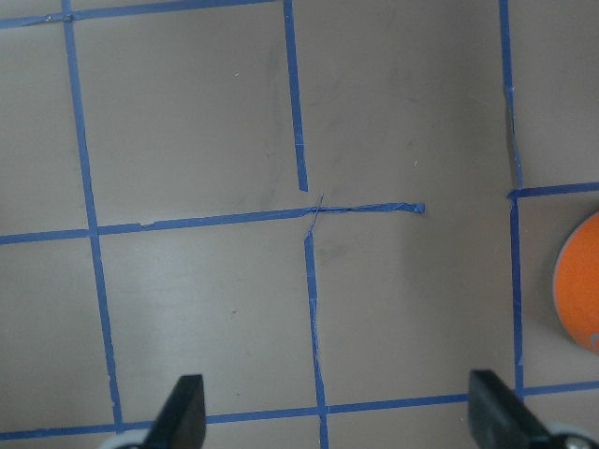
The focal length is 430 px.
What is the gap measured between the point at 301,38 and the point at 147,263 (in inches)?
12.00

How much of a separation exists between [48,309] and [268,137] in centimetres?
32.4

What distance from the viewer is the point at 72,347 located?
508mm

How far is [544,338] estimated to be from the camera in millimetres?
511

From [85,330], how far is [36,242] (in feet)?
0.38

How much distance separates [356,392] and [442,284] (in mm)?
163

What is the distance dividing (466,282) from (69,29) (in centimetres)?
52.5

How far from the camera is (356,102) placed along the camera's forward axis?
48.1 centimetres

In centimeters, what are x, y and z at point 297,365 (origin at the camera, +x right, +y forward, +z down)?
(-0.4, 51.2, 16.4)

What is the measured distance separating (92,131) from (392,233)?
14.00 inches

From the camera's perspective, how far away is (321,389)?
51.6 centimetres

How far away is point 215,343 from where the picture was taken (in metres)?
0.51

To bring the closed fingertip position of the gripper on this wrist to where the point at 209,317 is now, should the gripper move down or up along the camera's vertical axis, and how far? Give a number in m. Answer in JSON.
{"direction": "down", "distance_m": 0.049}

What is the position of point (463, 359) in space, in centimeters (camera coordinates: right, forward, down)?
(19.3, 51.3, 15.8)

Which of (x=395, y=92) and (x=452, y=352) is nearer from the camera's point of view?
(x=395, y=92)

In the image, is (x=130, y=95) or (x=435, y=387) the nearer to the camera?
(x=130, y=95)

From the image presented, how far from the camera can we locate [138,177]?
0.49 meters

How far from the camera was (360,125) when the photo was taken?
48.4 centimetres

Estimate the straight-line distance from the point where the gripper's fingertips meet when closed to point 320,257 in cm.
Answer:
33.9

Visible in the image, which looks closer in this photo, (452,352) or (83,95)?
(83,95)

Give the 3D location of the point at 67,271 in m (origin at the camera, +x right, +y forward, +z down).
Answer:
(-0.268, 0.499, 0.053)

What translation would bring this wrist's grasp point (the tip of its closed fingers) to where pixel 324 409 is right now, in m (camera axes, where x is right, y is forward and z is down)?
(0.016, 0.358, 0.161)

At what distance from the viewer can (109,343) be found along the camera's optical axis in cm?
50.8

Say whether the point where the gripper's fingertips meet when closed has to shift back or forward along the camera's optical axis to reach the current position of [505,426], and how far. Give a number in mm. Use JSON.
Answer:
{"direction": "back", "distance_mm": 42}

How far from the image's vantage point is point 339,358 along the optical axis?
51.2cm
